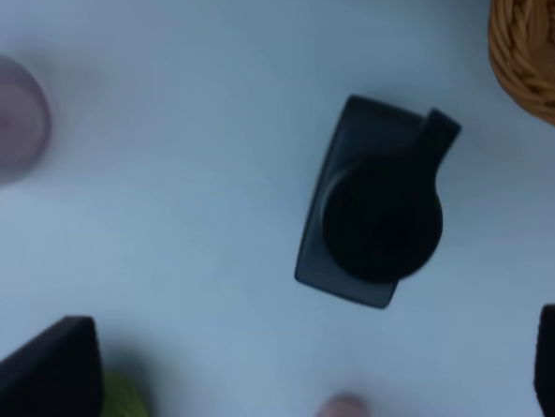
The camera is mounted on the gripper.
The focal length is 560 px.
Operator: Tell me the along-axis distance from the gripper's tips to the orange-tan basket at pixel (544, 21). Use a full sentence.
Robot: Along the gripper's pointing direction, the orange-tan basket at pixel (544, 21) lies ahead of the fingertips by 146 mm.
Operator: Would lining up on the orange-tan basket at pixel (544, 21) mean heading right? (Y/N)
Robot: Y
